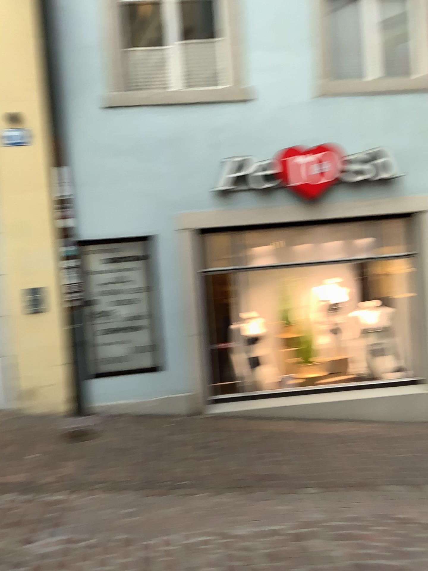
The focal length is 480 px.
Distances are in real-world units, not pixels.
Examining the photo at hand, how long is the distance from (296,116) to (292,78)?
37 cm

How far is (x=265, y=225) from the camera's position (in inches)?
188

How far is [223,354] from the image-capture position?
476 centimetres

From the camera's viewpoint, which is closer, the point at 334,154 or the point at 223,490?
the point at 223,490

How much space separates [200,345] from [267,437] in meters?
1.10

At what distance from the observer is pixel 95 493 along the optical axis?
10.1 feet

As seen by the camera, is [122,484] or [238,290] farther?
[238,290]

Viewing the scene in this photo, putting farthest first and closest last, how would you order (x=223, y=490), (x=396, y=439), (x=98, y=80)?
(x=98, y=80) > (x=396, y=439) > (x=223, y=490)

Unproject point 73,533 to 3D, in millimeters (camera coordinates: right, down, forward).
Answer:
(-759, 1381, 2588)

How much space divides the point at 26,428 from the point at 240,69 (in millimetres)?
3864

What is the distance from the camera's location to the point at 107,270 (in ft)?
15.2

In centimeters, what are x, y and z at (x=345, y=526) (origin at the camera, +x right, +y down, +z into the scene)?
(78, 145, 279)

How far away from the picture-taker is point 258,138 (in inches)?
183

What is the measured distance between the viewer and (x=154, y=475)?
3361 mm

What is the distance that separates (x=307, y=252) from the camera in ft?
15.9

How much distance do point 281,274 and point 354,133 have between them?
1558 mm

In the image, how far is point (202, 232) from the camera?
15.5 ft

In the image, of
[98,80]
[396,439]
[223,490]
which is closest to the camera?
[223,490]

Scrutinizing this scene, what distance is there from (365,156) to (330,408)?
2.52 meters

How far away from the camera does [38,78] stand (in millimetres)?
4398

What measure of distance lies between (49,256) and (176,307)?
130 cm

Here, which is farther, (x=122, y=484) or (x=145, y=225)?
(x=145, y=225)

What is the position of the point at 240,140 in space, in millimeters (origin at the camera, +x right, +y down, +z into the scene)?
(271, -1354, 4641)
